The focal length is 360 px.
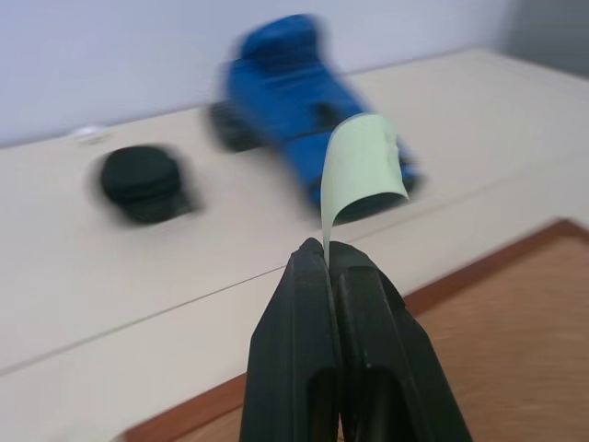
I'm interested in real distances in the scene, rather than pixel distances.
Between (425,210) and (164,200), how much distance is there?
25.0 centimetres

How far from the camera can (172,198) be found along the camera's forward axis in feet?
1.112

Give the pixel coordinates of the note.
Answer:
[363, 169]

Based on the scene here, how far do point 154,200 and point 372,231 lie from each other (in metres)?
0.201

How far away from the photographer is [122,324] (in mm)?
264

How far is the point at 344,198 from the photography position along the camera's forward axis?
93 millimetres

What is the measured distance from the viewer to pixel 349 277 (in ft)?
0.236

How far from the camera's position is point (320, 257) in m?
0.082

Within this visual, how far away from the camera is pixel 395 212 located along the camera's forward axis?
0.354m

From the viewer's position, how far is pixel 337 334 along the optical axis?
62 millimetres

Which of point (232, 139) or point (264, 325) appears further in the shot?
point (232, 139)

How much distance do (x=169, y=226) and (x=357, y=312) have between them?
0.299 m

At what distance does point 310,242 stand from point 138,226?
28.2 centimetres

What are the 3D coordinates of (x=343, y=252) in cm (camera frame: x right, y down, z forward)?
(1.2, 0.7, 8.6)

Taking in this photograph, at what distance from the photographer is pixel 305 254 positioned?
0.082 meters

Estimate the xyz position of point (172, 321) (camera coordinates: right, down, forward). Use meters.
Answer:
(-0.089, 0.072, 0.265)

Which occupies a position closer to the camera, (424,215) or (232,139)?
(424,215)

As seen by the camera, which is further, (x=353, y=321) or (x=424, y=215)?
(x=424, y=215)
